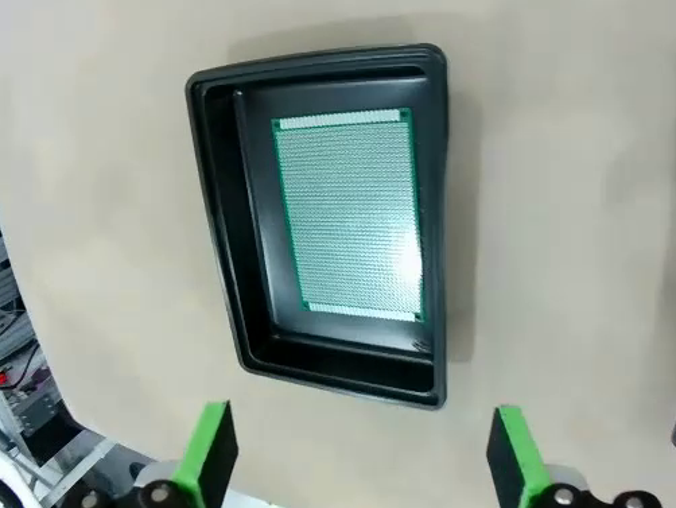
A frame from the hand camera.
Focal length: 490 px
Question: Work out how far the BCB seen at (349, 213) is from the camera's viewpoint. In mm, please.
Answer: 264 millimeters

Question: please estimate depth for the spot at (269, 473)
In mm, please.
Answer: 397 millimeters

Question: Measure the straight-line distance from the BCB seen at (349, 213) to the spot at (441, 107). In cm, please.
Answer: 9.0 centimeters

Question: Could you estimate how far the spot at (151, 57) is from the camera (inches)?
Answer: 11.0 inches

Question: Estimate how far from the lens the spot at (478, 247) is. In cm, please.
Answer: 24.3 centimeters

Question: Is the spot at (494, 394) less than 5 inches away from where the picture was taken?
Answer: no

